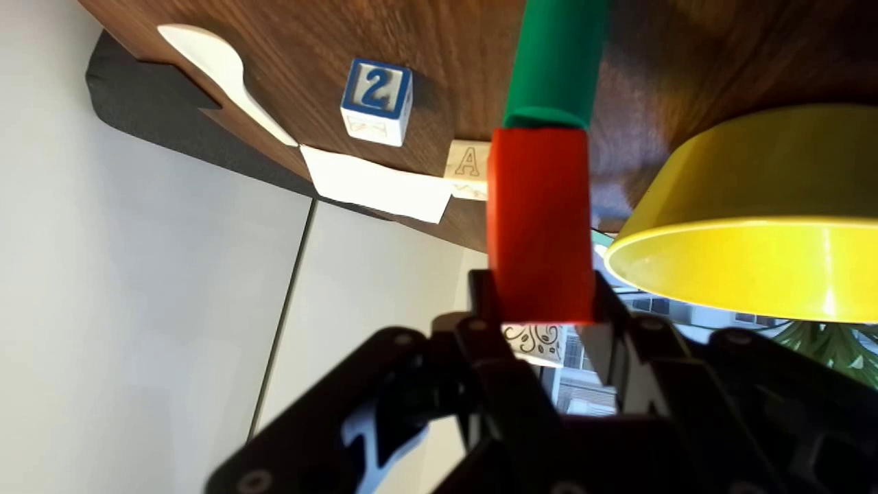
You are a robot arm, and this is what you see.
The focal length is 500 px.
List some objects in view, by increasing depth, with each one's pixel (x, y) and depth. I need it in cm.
1. green cylinder: [553, 84], 16.0 cm
2. yellow bowl: [774, 213], 18.1 cm
3. blue white letter block: [376, 103], 24.8 cm
4. white spoon: [208, 51], 26.4 cm
5. wooden letter block: [466, 165], 31.2 cm
6. white paper piece: [336, 176], 43.3 cm
7. green plant: [836, 346], 77.3 cm

